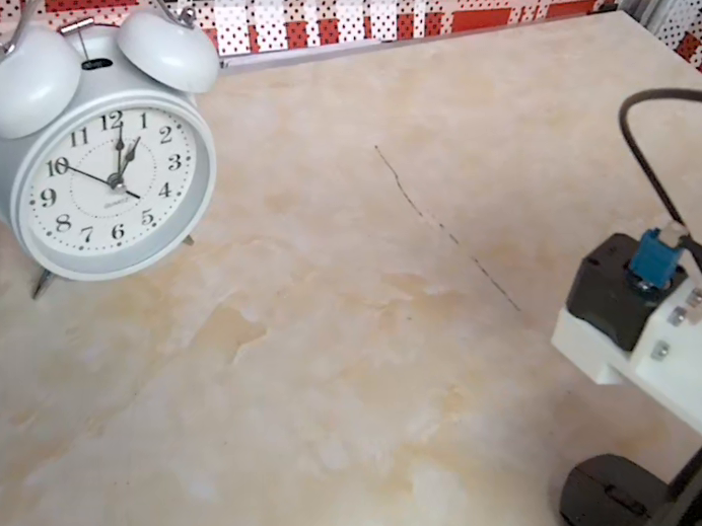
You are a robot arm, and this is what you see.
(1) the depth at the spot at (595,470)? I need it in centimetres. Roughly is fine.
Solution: 35 cm
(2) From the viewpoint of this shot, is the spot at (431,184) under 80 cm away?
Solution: yep
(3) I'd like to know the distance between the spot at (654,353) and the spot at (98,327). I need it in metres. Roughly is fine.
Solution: 0.25 m
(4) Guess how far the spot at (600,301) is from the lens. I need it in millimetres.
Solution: 281 mm
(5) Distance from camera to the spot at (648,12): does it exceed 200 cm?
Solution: nope
